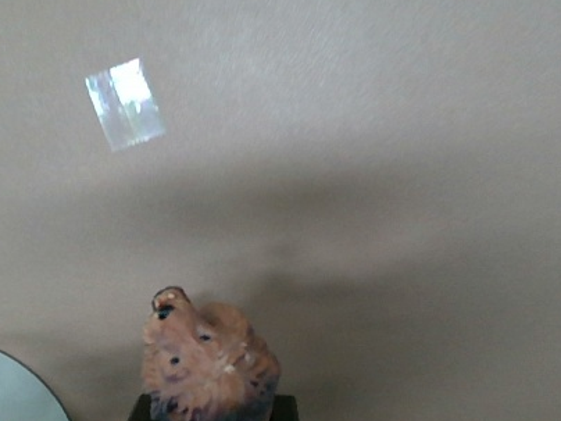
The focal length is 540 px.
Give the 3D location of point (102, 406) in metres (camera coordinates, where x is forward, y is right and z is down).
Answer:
(0.231, -0.079, 0.087)

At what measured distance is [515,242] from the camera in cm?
21.9

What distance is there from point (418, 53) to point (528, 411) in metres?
0.15

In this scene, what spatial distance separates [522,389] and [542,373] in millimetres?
11

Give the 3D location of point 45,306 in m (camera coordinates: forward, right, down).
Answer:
(0.223, -0.101, 0.041)

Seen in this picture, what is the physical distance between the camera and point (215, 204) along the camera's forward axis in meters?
0.22

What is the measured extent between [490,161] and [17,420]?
0.21m

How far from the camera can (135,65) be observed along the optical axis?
0.21 meters

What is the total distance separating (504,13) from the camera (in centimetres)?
20.5

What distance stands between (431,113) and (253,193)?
75mm

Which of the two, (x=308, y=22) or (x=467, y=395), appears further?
(x=467, y=395)

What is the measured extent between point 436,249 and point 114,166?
134 millimetres

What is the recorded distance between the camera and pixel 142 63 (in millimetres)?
207

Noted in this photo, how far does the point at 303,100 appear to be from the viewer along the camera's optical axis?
0.689 feet

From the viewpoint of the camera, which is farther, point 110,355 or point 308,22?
point 110,355

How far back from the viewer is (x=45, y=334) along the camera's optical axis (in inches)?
8.85

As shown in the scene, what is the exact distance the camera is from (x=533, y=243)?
219 millimetres

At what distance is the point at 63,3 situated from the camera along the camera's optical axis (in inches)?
8.00

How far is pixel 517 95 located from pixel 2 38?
0.20 m

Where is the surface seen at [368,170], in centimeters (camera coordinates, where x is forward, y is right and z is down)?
(21.4, 3.4, -1.6)

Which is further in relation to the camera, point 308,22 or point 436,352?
point 436,352
